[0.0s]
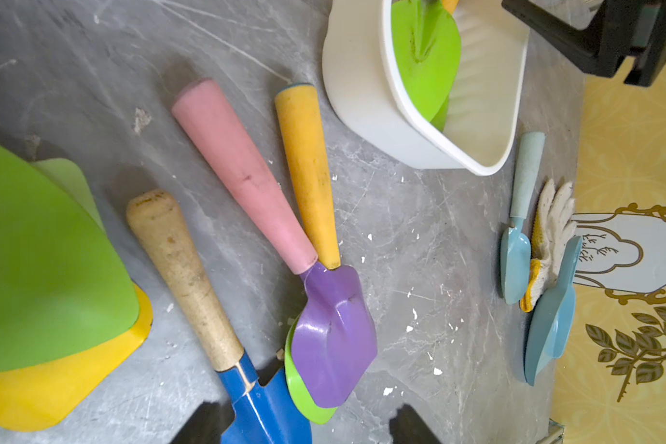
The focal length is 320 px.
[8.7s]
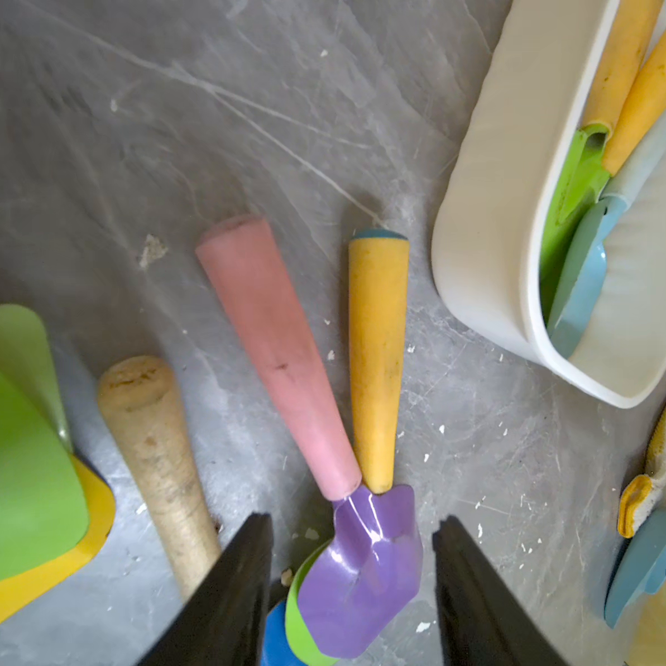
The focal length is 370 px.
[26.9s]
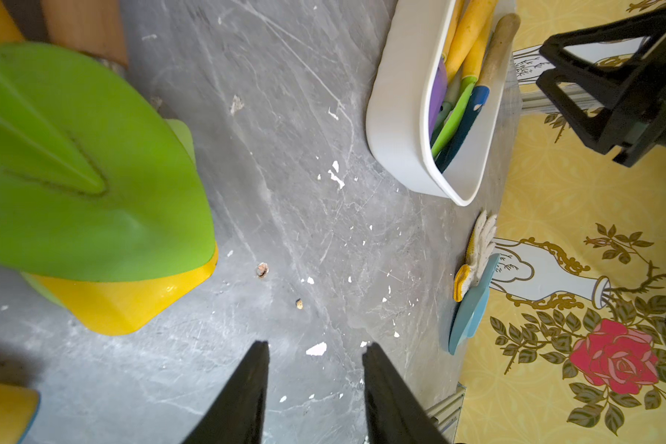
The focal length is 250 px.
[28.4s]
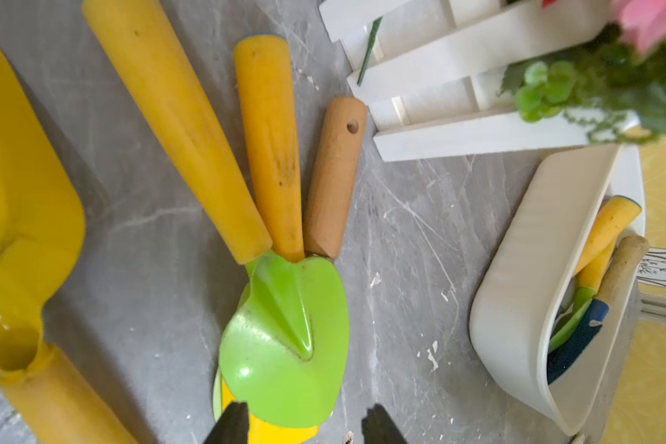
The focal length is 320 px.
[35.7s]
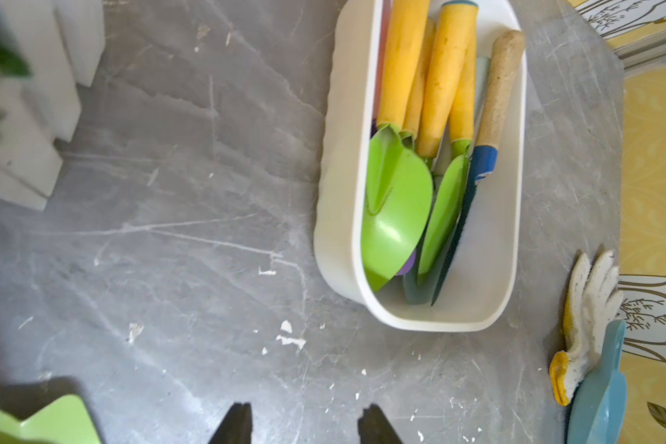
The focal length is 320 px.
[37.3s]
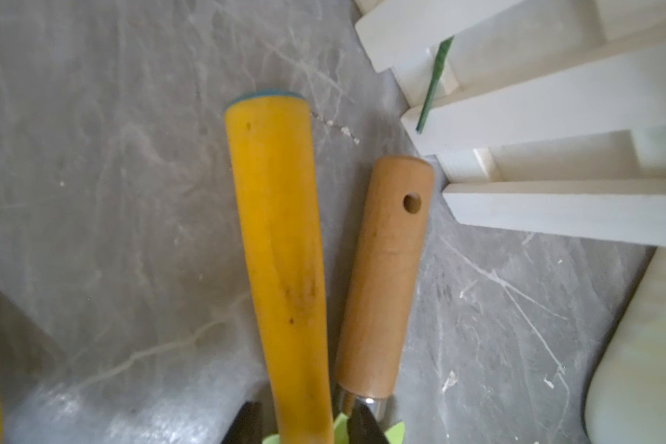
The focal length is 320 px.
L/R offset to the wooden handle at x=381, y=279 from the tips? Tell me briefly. From here, 0.029 m to the right.
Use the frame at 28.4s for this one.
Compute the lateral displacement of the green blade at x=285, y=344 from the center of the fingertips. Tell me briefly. Maybe 0.005 m to the left.
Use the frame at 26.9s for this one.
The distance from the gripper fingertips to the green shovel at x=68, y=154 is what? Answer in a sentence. The green shovel at x=68, y=154 is 0.107 m away.
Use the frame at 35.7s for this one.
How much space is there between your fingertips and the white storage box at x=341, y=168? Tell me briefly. 0.140 m.
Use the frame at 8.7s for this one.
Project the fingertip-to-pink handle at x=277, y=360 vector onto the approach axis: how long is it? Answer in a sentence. It's 0.044 m.
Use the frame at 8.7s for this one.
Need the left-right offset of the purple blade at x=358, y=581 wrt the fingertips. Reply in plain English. 0.006 m to the right to line up with the purple blade at x=358, y=581.
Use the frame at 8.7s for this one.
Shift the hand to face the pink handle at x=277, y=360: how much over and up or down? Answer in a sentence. Shift 0.022 m to the left and 0.022 m up.
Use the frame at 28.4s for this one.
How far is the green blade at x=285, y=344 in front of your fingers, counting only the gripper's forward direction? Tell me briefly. 0.047 m or so.
